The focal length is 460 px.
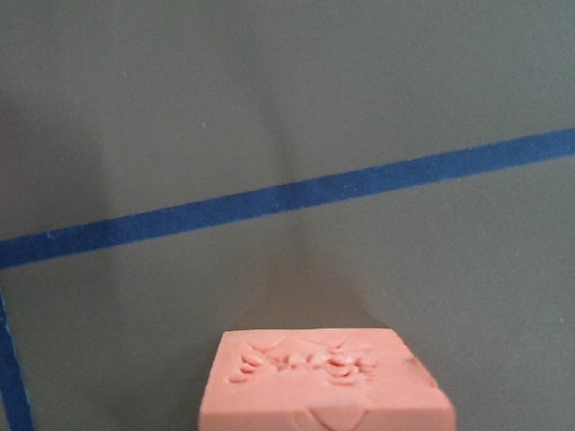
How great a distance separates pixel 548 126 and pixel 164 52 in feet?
0.46

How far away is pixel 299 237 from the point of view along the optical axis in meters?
0.16

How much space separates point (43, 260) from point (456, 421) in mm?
162

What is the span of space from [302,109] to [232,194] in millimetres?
39

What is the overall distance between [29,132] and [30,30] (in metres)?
0.03

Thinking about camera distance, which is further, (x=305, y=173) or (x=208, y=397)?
(x=305, y=173)

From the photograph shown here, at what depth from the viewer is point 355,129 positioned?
6.34 inches

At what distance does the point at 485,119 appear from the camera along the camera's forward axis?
163 mm

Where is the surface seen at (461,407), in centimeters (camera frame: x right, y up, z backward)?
(6.5, -7.2, -17.1)

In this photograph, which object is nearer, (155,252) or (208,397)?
(208,397)

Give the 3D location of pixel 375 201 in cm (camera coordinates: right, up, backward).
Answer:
(3.2, 0.5, -16.3)

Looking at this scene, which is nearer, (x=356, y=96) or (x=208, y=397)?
(x=208, y=397)

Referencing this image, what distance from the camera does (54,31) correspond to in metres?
0.15

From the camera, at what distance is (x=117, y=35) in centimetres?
15.5

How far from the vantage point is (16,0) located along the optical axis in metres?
0.15

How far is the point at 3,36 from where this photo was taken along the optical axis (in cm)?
15.4

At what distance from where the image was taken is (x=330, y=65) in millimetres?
159

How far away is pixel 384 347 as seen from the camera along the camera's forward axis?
0.489 ft

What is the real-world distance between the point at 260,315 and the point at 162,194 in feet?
0.18

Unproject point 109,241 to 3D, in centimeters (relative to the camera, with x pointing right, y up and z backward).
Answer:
(-6.3, -0.9, -16.1)

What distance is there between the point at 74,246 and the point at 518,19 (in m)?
0.18
